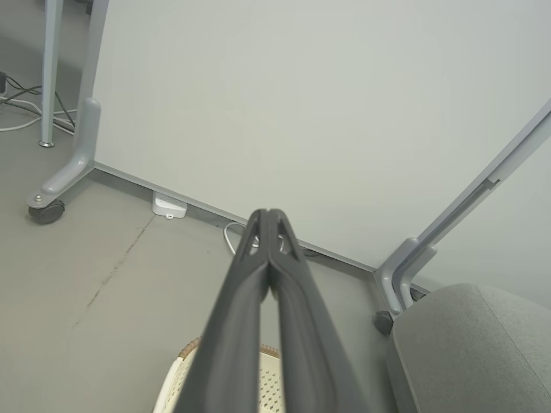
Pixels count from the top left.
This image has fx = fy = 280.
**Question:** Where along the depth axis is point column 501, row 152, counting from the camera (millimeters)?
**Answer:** 694 millimeters

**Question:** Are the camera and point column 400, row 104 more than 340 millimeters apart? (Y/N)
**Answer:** Y

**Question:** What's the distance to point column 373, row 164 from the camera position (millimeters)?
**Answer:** 721 millimeters

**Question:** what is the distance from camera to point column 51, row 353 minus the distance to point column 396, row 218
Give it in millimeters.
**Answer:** -368 millimeters

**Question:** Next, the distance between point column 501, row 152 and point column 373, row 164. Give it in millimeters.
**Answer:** 327 millimeters

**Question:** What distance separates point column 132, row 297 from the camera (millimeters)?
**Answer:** 585 millimeters

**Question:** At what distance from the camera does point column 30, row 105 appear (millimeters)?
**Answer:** 907 millimeters

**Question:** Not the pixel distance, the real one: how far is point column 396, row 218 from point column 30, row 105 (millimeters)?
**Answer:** 1257 millimeters

